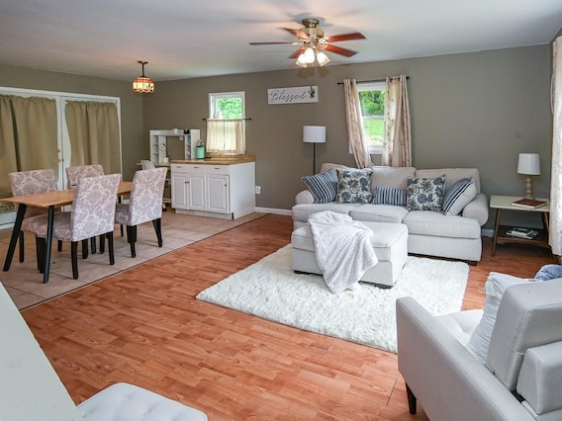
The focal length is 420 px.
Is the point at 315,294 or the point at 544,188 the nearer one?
the point at 315,294

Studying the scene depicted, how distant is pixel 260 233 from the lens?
19.0 ft

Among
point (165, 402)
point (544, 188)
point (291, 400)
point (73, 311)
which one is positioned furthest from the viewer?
point (544, 188)

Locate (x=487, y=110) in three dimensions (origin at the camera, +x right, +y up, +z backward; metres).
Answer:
(2.62, 1.27, -5.35)

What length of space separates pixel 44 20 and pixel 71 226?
1.89 m

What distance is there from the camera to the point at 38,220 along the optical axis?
4.18m

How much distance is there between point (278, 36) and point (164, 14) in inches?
50.4

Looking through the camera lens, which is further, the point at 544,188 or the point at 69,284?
the point at 544,188

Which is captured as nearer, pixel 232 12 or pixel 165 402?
pixel 165 402

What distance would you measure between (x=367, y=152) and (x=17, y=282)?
4.52 metres

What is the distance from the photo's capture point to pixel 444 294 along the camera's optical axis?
11.5 ft

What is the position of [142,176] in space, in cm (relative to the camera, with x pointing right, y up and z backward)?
(-150, 37, -460)

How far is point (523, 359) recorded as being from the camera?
1.24m

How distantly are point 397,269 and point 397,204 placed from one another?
1.57 m

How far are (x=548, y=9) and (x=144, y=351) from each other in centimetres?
419

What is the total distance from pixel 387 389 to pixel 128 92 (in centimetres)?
741

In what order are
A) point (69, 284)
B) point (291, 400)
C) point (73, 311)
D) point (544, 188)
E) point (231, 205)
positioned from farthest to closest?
point (231, 205)
point (544, 188)
point (69, 284)
point (73, 311)
point (291, 400)

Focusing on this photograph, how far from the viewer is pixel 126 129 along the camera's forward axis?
26.4 feet

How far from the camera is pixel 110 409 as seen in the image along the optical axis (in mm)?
1504

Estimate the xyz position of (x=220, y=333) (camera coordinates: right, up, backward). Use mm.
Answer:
(-419, -849, -2919)

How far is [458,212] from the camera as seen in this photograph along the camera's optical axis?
462 cm

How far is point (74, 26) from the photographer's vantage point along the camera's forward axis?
4.04 m

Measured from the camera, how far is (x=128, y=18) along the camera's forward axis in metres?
3.78
